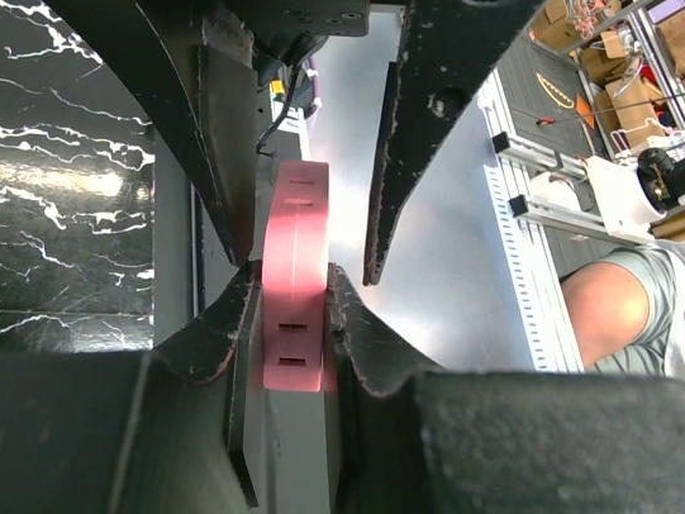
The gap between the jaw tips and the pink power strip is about 0.026 metres.
